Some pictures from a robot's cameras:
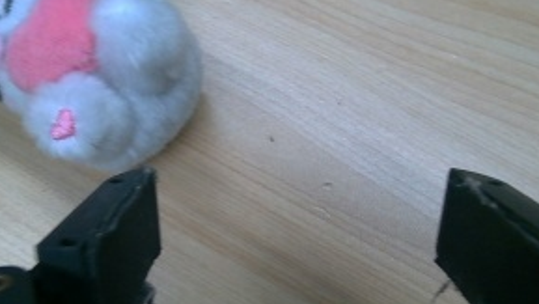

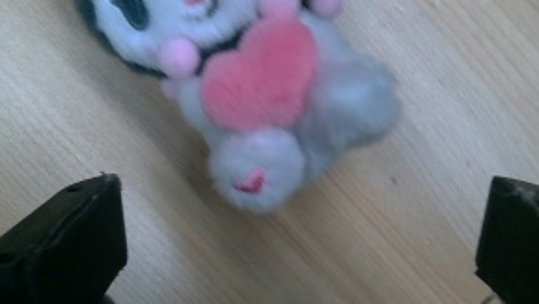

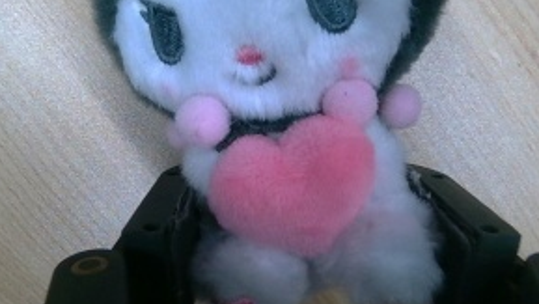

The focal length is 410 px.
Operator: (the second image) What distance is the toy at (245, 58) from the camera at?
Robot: 9.7 centimetres
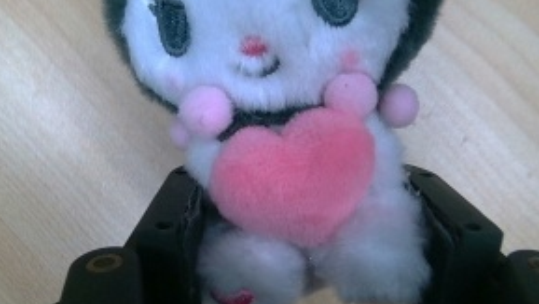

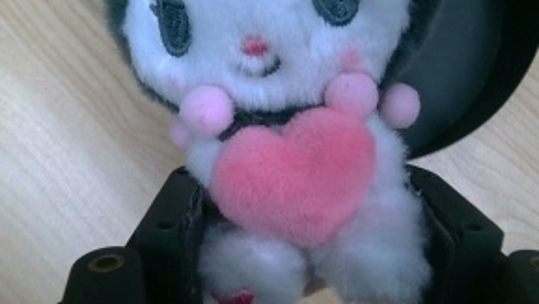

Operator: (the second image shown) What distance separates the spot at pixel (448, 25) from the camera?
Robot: 15.1 centimetres
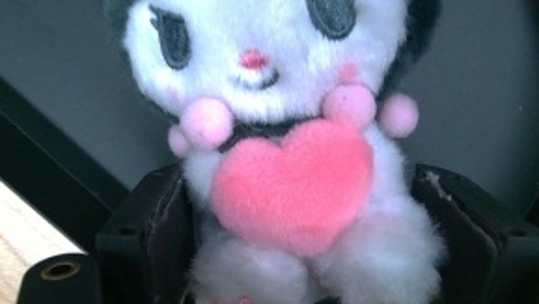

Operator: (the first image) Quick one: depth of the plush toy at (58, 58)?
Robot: 10.3 centimetres
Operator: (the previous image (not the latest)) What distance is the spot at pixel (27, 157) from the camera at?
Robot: 18.2 centimetres
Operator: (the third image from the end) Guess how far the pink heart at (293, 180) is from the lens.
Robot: 7.4 centimetres
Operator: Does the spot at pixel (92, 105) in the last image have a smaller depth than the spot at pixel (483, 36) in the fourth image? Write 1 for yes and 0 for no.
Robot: 1
